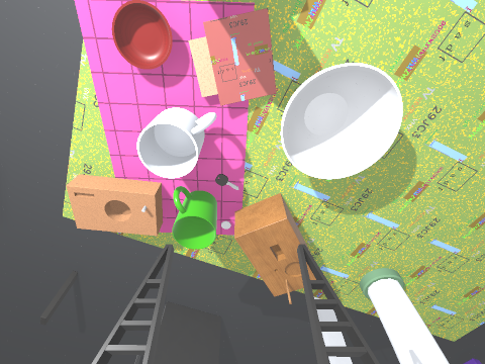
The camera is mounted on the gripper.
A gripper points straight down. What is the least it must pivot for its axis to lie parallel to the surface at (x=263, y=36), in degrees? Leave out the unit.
81
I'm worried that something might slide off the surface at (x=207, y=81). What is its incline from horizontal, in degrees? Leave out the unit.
0
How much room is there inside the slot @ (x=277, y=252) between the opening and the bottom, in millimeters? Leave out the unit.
13
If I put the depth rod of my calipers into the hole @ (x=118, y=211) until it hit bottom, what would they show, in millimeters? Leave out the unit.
20
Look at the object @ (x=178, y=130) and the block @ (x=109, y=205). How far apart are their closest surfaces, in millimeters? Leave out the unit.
61
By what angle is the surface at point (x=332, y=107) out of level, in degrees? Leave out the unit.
0
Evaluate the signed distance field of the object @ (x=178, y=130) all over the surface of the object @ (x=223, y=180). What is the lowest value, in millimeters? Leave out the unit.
57
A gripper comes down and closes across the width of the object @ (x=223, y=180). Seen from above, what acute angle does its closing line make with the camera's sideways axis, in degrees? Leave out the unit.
55
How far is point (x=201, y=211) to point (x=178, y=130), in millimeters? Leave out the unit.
138
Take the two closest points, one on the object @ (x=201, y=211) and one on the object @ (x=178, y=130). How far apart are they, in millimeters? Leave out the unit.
38
